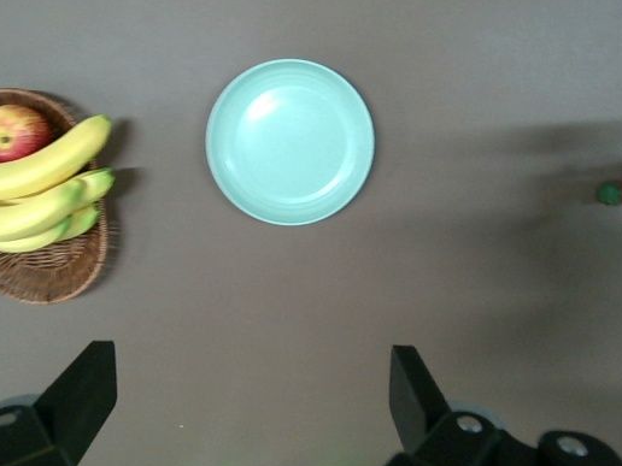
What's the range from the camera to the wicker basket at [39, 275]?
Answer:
around 0.629 metres
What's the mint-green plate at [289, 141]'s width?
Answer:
around 0.202 metres
